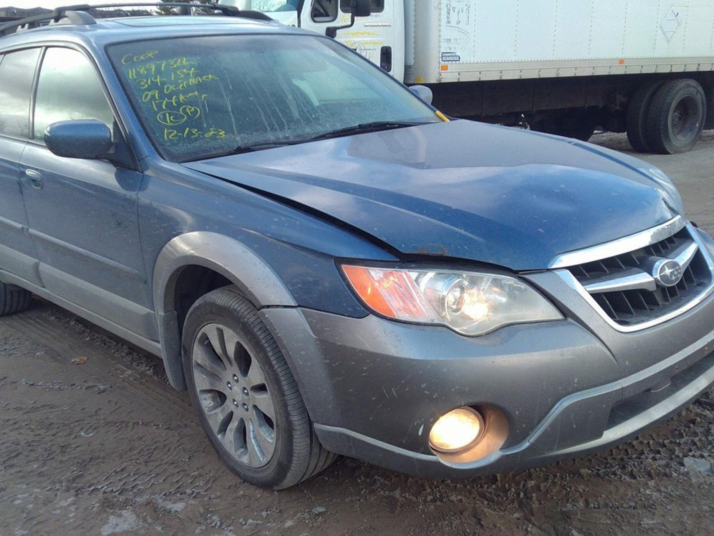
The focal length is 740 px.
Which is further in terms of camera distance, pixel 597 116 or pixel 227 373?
pixel 597 116

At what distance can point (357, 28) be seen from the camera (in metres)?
8.68

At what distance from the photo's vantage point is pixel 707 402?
3282 millimetres

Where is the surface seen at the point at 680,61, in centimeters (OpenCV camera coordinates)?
(475, -302, 1130)

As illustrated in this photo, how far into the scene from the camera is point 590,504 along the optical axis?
2.62 meters

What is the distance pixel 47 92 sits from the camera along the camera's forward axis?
12.4 ft

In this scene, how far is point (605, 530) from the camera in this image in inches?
97.6

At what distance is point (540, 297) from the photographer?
90.7 inches

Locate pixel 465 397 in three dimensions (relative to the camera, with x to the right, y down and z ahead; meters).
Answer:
(0.32, 0.38, 2.19)

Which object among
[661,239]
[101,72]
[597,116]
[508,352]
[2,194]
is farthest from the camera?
[597,116]

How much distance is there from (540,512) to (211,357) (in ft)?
4.43

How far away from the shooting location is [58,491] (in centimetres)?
288

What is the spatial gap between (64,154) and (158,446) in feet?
4.23

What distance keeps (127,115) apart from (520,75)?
769 cm

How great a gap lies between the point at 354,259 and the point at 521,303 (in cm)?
53

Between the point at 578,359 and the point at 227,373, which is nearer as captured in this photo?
the point at 578,359

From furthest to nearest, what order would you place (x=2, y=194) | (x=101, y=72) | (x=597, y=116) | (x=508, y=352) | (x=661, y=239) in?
(x=597, y=116)
(x=2, y=194)
(x=101, y=72)
(x=661, y=239)
(x=508, y=352)

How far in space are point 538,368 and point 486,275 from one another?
0.32m

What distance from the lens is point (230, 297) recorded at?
2663mm

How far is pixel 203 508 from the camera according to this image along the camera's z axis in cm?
273

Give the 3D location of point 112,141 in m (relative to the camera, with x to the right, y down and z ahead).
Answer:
(-1.00, -0.51, 3.05)

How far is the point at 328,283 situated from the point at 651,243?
1153mm

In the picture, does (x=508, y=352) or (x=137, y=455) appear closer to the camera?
(x=508, y=352)
